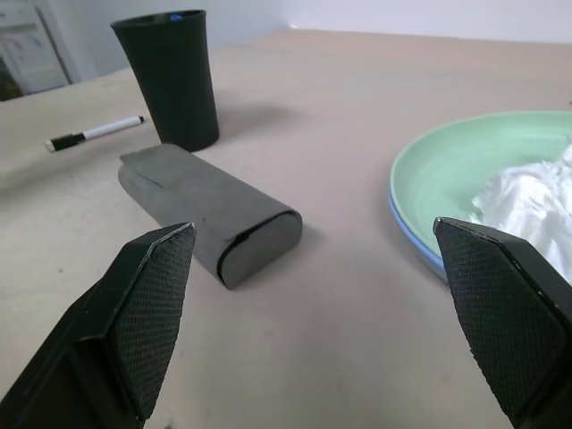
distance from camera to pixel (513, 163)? 24.8 centimetres
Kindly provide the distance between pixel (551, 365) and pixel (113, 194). 31.6 centimetres
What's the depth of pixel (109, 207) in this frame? 29.1 centimetres
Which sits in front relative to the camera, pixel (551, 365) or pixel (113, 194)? Pixel (551, 365)
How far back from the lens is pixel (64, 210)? 29.5 centimetres
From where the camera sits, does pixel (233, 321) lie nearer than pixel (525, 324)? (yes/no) No
